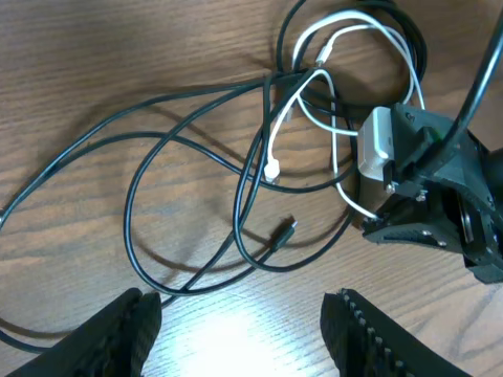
How far left or right should I steer the arm to line up with the small black plug at pixel (284, 229)?
(A) right by 3.7cm (B) left by 3.7cm
A
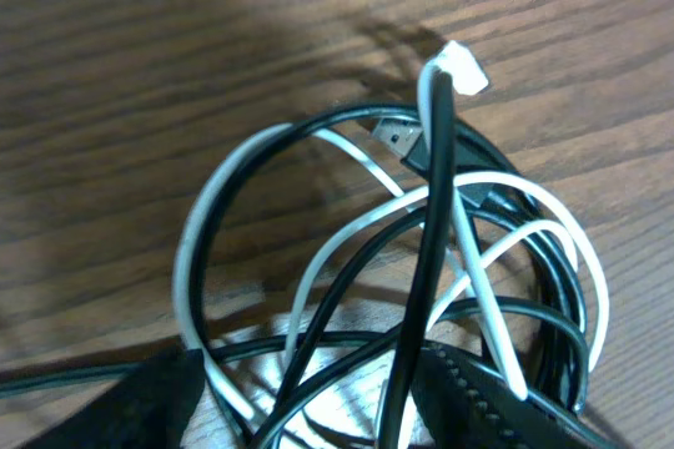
How far left or right should I steer the arm to line up with the black plug at pixel (401, 132)?
(A) left by 3.0cm (B) right by 3.0cm
B
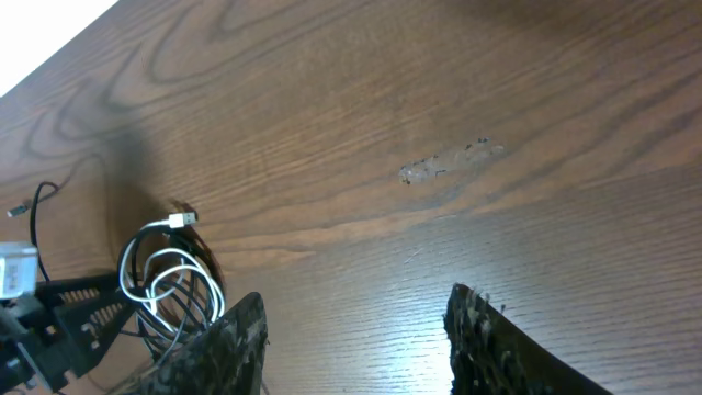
How far left or right should I steer the arm to line up with the coil at pixel (165, 269)?
(A) left by 21.5cm (B) right by 21.5cm
A
